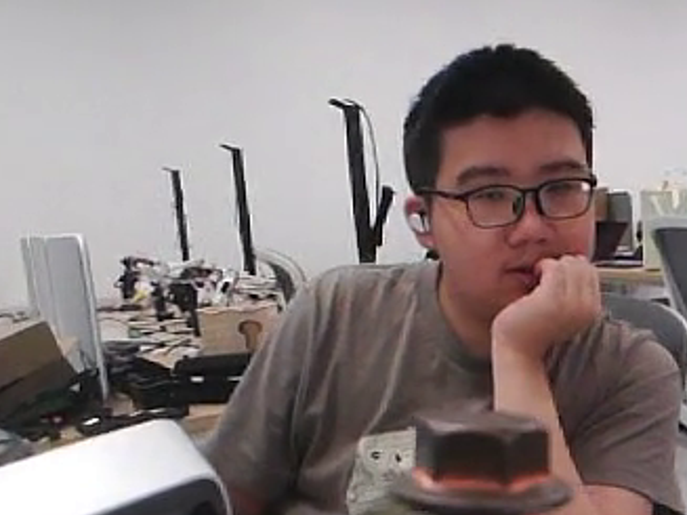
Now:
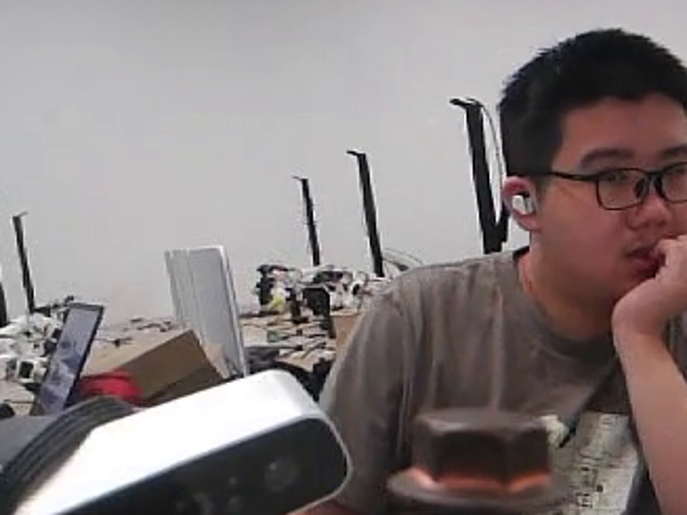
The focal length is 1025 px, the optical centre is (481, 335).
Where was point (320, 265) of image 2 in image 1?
[188, 260]
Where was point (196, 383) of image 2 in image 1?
[48, 377]
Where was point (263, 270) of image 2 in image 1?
[127, 262]
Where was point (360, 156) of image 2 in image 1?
[234, 151]
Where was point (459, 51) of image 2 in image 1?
[341, 52]
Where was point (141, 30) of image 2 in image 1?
[5, 5]
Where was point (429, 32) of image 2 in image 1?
[311, 30]
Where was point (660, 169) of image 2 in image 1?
[537, 186]
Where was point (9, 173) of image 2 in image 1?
out of view
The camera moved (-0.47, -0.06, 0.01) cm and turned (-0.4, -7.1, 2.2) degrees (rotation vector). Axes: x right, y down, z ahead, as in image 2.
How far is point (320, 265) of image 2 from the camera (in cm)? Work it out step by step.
Same point in image 1: (188, 260)
Lens distortion: small
With the camera's turn undone = (188, 260) rotated by (0.4, 7.1, -2.2) degrees = (319, 264)
Parallax in x = 319 - 320 = -1 px, too small to triangulate
Depth ~ 418.9 cm
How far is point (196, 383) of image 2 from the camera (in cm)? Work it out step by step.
Same point in image 1: (48, 377)
Lens distortion: small
With the camera's turn undone = (48, 377) rotated by (0.4, 7.1, -2.2) degrees = (193, 382)
Parallax in x = 193 - 196 = -3 px, too small to triangulate
Depth ~ 212.9 cm
